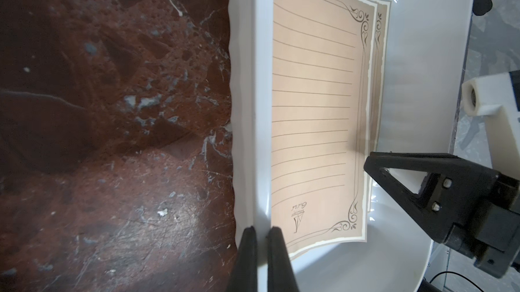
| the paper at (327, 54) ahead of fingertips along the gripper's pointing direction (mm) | 136 |
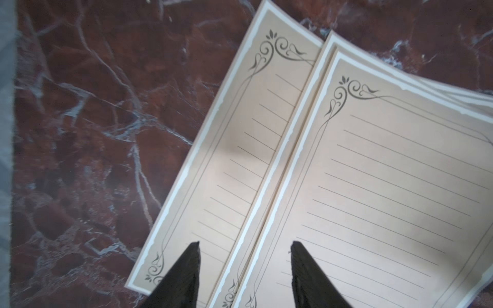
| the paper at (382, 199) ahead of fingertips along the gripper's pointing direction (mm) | 52 |
